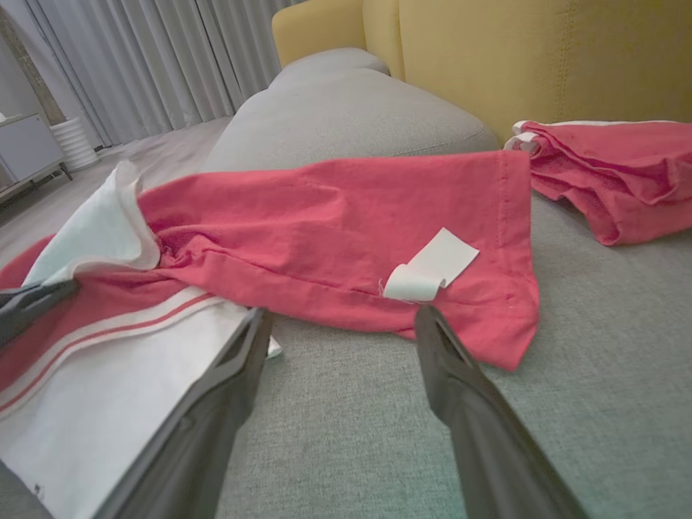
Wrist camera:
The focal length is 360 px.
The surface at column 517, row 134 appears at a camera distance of 0.30 m.
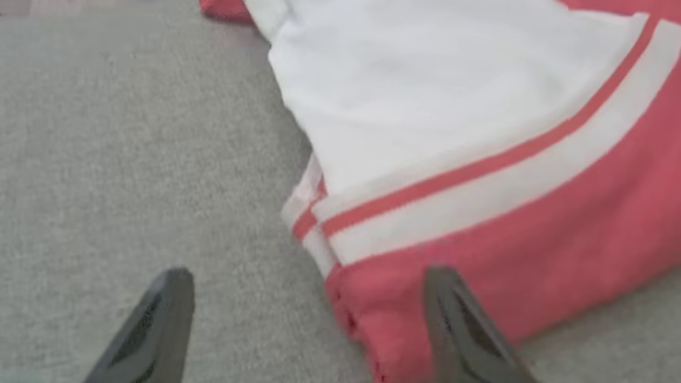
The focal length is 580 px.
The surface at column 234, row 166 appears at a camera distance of 0.16 m.
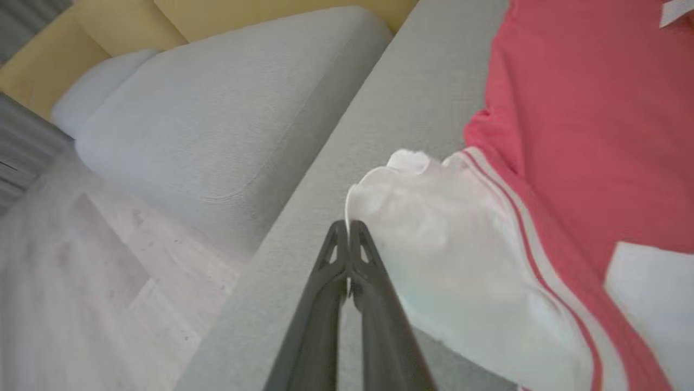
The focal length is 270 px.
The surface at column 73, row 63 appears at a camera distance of 1.64 m.
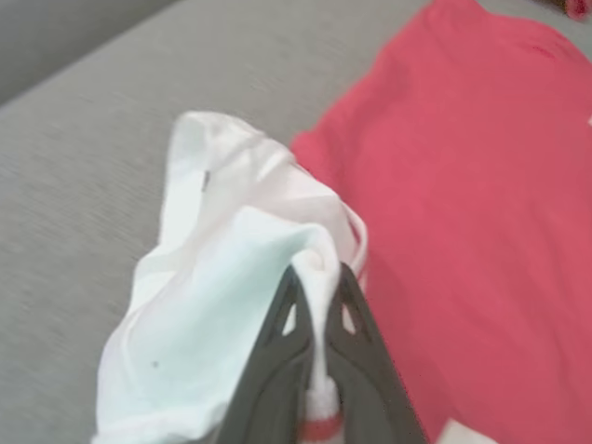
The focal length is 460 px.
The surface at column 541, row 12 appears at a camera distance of 0.35 m.
